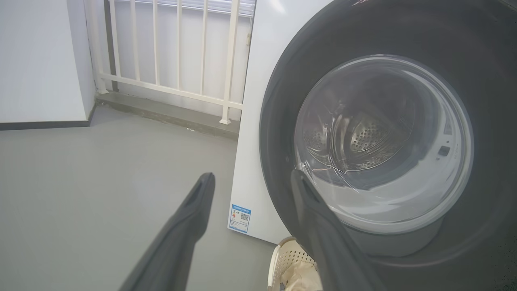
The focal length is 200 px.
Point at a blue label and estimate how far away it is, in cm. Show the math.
Pixel: (240, 218)
Edge pixels: (230, 216), (249, 220)
Size in pixels = √((249 − 230)² + (220 − 216)²) = 19 px
Actual size ≈ 6.4 cm
Depth = focal length × actual size / size in pixels = 200 × 6.4 / 19 = 67.4 cm
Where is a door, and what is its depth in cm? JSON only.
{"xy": [279, 121], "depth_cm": 46.8}
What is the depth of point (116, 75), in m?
1.483
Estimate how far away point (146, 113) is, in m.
1.444
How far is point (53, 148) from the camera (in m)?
0.974
